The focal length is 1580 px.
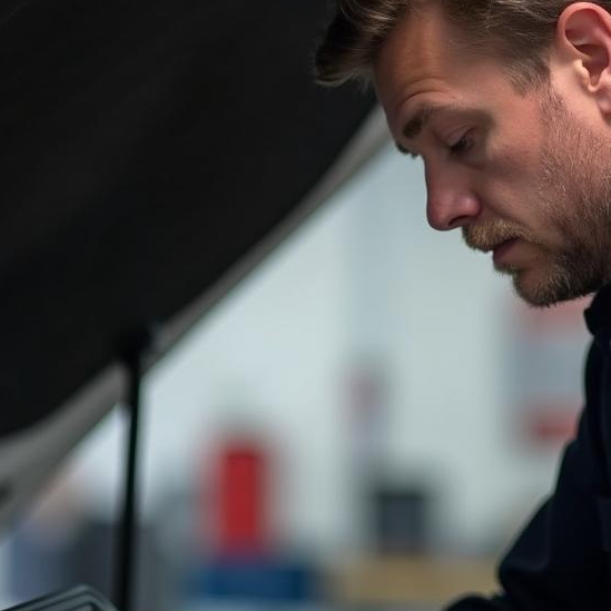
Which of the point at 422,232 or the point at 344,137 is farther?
the point at 422,232

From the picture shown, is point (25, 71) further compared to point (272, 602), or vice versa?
point (272, 602)

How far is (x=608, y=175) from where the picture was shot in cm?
127

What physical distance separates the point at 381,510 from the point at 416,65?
678 cm

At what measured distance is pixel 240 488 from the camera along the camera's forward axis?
27.8 feet

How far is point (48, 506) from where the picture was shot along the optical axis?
8.19m

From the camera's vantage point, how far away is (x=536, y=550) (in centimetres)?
161

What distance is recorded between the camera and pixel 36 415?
6.59 feet

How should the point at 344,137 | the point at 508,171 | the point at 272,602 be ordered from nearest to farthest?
the point at 508,171
the point at 344,137
the point at 272,602

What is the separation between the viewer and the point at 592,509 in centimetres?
157

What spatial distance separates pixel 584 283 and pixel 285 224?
2.38 ft

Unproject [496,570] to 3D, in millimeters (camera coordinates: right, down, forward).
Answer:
(204, 282, 1662)

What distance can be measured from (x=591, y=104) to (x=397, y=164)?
7.68 meters

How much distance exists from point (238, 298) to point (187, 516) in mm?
1271

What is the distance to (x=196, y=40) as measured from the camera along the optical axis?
151 centimetres

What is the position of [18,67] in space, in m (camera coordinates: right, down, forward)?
(-0.24, -0.20, 1.34)

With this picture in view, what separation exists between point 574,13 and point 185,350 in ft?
25.4

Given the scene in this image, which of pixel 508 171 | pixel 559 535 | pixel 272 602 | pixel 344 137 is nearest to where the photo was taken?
pixel 508 171

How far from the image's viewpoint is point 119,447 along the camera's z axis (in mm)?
8480

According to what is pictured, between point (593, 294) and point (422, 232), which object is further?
point (422, 232)

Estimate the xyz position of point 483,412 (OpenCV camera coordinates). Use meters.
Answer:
(0.98, 0.59, 8.60)

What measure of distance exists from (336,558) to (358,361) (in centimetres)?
110

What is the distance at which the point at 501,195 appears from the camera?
1283 millimetres
